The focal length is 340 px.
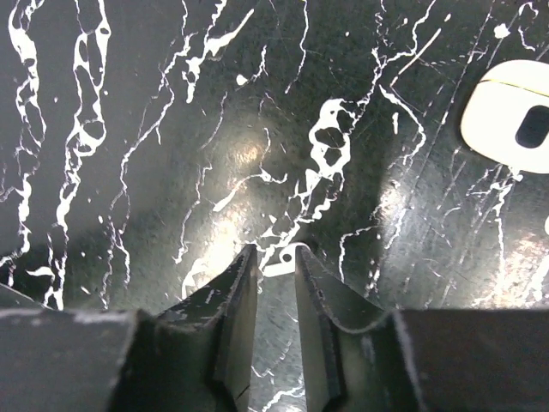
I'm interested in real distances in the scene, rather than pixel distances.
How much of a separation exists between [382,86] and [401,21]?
3.4 centimetres

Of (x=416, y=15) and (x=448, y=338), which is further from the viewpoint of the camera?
(x=416, y=15)

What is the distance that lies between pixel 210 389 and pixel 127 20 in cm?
22.3

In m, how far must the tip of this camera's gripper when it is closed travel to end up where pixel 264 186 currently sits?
0.06

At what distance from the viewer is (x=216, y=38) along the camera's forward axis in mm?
196

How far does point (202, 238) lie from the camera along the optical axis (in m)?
0.21

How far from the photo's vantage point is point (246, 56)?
19.3 centimetres

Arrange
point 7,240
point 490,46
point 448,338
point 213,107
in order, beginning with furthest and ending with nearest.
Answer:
point 7,240 > point 213,107 > point 490,46 > point 448,338

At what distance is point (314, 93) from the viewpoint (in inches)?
7.38

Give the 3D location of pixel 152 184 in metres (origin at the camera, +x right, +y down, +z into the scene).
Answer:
(-0.081, -0.016, 0.216)

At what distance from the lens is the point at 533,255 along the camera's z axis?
0.568 feet

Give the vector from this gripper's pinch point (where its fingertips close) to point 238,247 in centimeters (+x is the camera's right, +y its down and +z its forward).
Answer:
(-2.2, 0.4, 5.9)

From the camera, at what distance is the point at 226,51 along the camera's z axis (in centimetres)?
19.5

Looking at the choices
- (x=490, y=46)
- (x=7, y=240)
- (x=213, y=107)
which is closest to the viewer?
(x=490, y=46)

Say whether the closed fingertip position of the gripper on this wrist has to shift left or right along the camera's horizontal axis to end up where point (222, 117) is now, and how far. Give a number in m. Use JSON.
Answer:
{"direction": "left", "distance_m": 0.031}

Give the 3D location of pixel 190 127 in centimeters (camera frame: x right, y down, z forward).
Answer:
(-5.3, -5.0, 20.6)

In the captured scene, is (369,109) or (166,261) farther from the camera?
(166,261)

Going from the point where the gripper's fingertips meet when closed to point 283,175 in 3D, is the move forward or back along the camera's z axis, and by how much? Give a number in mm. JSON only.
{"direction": "forward", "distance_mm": 48}

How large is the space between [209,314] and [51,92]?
22.6 cm

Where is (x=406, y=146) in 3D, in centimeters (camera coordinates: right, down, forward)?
(6.9, -3.4, 18.0)

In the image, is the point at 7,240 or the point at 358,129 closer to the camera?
the point at 358,129

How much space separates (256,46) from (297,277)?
13.3 centimetres

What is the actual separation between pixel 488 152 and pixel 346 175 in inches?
2.74

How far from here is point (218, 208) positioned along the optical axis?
8.19 inches

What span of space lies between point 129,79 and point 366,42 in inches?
5.73

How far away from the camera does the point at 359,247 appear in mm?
192

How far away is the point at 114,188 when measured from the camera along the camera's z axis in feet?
0.73
